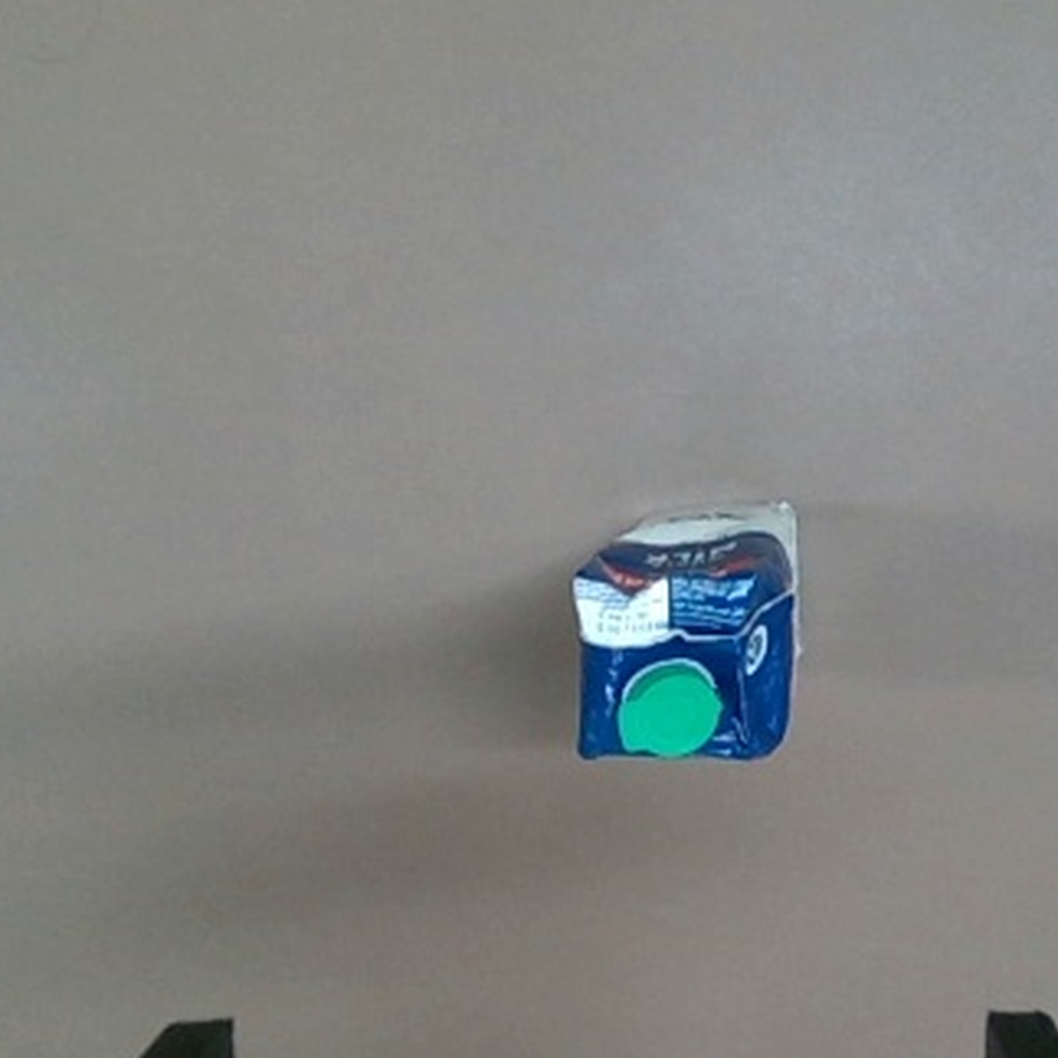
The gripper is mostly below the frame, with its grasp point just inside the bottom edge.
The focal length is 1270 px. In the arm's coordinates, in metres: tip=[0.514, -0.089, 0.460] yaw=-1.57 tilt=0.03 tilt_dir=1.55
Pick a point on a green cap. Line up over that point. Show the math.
Green cap: pixel (669, 709)
Going straight down, the gripper lands at: (679, 664)
Offset right in the image ≈ -0.003 m
Offset up in the image ≈ -0.015 m
Image right, in the arm's axes = (cos(yaw), sin(yaw)) = (cos(-1.57), sin(-1.57)) = (0.001, -1.000)
Image up, in the arm's axes = (-sin(yaw), cos(yaw)) = (1.000, 0.001)
Move = offset right × image right + offset up × image up = -0.003 × (0.001, -1.000) + (-0.015) × (1.000, 0.001) = (-0.015, 0.003) m
Target = tip + move = (0.514, -0.089) + (-0.015, 0.003) = (0.499, -0.086) m
Distance to move = √((-0.015)² + 0.003²) = 0.015 m
Lined up already (within 0.02 m)? 0.015 < 0.02, so yes
